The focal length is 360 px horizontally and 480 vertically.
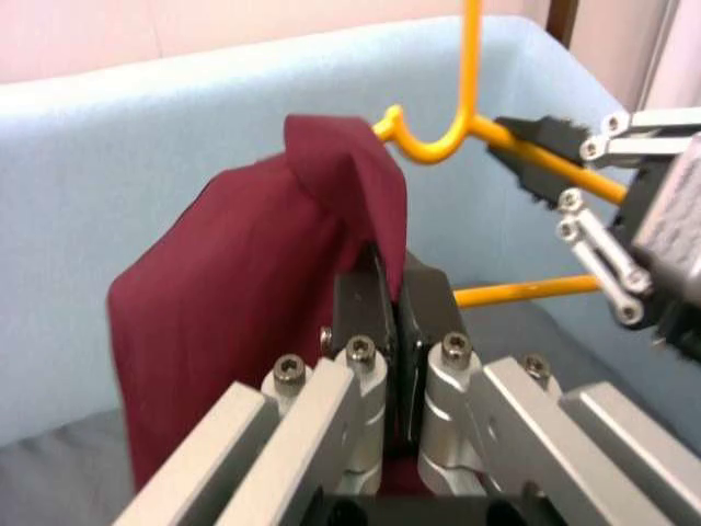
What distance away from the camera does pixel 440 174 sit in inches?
25.67

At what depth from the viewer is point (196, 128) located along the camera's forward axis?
50.2 cm

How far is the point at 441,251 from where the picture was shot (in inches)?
28.04

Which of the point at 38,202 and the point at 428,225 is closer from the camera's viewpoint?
the point at 38,202

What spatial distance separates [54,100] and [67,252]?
15.5 cm

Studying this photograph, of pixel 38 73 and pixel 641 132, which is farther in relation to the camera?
pixel 38 73

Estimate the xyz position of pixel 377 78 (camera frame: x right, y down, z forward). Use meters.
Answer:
(0.047, -0.227, 0.566)

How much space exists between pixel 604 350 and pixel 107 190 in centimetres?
75.3

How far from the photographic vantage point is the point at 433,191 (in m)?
0.659

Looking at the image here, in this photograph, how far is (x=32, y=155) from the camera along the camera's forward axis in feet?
1.478

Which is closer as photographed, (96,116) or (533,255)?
(96,116)

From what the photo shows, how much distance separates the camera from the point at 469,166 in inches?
26.11

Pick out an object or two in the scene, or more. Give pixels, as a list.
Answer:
- red cloth [252, 285]

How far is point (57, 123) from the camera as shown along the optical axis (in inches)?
17.75

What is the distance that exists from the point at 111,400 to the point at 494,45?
0.797 m

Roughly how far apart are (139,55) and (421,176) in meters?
0.469

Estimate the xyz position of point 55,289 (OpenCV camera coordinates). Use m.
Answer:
(-0.426, 0.025, 0.508)

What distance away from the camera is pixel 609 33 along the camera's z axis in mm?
823
